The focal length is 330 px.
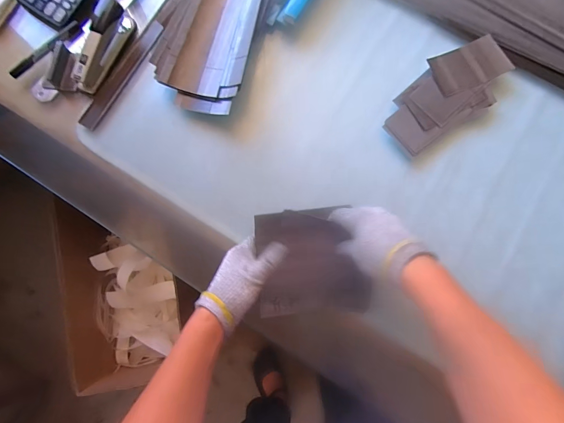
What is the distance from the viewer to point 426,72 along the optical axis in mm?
556

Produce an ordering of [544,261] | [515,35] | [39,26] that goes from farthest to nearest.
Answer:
[39,26] > [515,35] > [544,261]

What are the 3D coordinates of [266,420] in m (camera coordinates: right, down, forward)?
(-0.039, 0.501, 0.776)

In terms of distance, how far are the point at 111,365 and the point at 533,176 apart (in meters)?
1.032

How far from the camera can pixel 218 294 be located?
0.379 m

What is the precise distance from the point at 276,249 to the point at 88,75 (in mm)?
435

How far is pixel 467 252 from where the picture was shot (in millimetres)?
497

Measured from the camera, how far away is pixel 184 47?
54.5 cm

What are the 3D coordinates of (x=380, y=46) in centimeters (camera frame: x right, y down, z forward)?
(16.8, -28.3, 57.5)

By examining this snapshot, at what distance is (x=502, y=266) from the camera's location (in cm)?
49.0

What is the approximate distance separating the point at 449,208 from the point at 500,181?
0.318 feet

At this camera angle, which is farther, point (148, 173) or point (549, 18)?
point (549, 18)

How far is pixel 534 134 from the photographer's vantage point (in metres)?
0.545

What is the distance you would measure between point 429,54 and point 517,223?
1.013 ft

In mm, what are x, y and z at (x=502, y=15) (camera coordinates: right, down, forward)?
(378, -336, 585)

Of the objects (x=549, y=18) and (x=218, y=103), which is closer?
(x=218, y=103)

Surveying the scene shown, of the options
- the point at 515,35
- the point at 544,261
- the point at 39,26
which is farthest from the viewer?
the point at 39,26

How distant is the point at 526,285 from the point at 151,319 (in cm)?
85.9

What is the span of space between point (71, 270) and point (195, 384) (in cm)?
66.4

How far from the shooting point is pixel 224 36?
0.550m

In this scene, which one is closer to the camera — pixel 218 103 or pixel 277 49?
pixel 218 103

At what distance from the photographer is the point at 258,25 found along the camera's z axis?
556 mm

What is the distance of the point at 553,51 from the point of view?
0.572m
